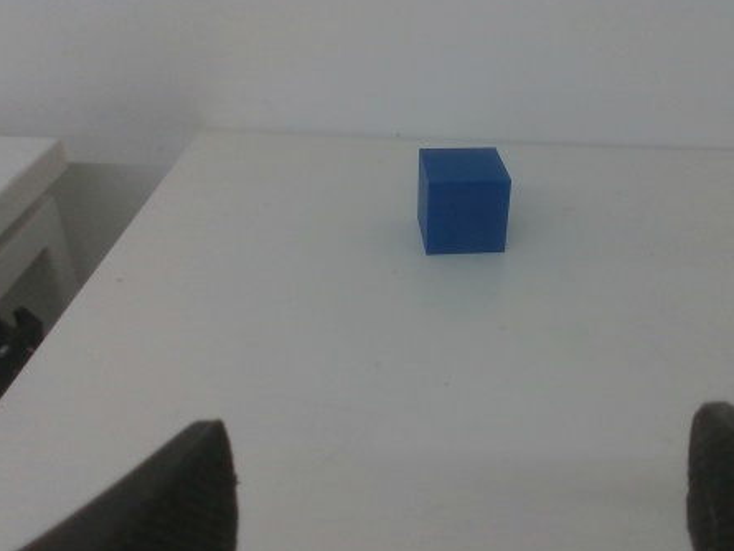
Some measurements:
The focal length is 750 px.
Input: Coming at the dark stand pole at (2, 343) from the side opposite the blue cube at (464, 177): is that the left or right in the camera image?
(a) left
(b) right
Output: a
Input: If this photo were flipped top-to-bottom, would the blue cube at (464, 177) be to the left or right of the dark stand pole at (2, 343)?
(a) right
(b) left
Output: a
